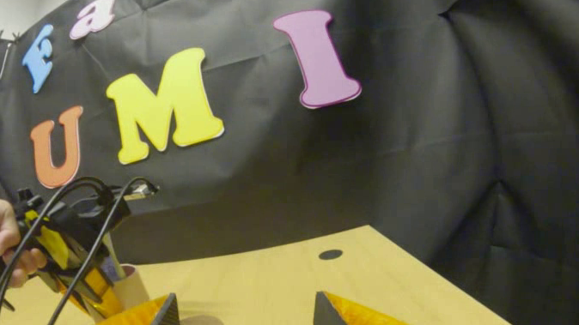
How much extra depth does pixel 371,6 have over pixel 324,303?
Approx. 0.501 m.
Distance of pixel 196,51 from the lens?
Approx. 0.729 m.
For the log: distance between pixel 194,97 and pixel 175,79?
Approx. 0.101 m.
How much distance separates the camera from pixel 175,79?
Approx. 0.733 m.
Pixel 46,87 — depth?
Approx. 0.789 m.
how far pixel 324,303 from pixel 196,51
Approx. 0.811 m.
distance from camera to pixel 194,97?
Approx. 0.721 m.
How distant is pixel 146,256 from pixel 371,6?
Approx. 1.058 m.
